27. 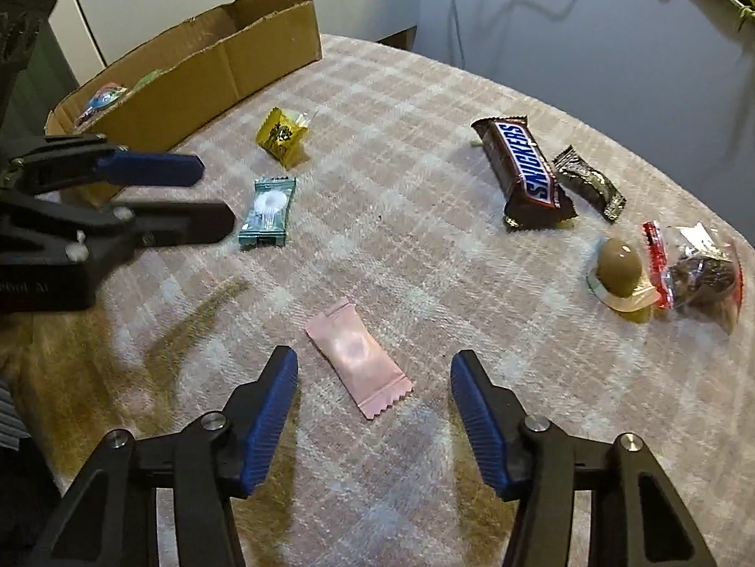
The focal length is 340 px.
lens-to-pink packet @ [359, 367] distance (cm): 13
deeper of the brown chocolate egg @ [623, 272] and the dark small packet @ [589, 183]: dark small packet
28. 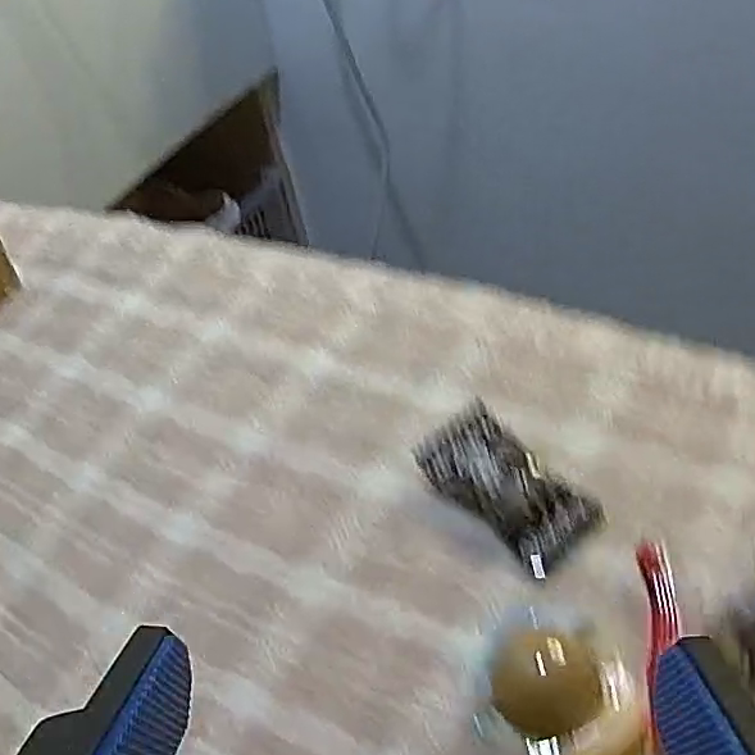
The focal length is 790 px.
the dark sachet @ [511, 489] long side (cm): 5
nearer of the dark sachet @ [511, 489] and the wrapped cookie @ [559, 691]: wrapped cookie
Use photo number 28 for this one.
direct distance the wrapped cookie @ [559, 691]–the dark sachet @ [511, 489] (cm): 6
